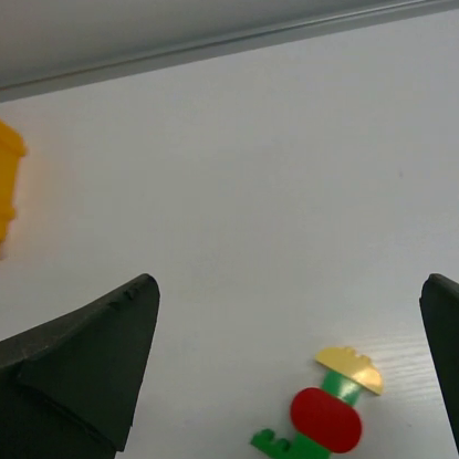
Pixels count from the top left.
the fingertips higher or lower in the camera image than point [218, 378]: higher
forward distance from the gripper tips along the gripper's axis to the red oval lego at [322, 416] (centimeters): 3.4
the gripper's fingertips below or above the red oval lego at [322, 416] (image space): above
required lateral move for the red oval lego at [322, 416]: right
